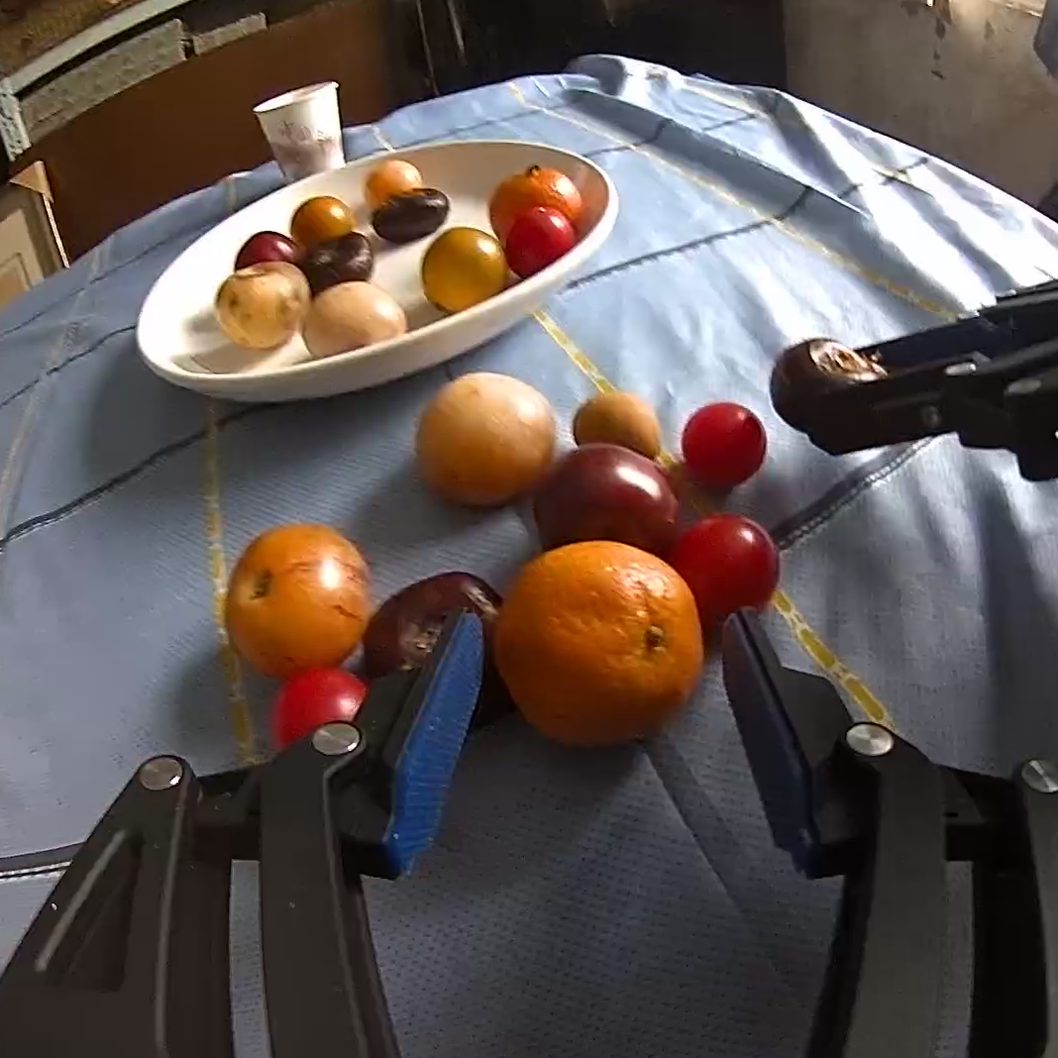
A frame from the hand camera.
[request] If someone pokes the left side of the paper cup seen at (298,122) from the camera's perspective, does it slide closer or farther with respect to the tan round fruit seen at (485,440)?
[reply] Closer
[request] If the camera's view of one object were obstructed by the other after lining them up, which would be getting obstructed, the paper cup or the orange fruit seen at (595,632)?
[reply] The paper cup
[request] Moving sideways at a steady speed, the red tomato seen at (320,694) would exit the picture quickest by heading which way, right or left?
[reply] Left
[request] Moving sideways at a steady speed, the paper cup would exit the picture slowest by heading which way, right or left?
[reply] Right
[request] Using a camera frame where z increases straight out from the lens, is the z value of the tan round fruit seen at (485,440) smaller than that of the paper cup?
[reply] Yes
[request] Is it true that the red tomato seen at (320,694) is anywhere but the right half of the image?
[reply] Yes
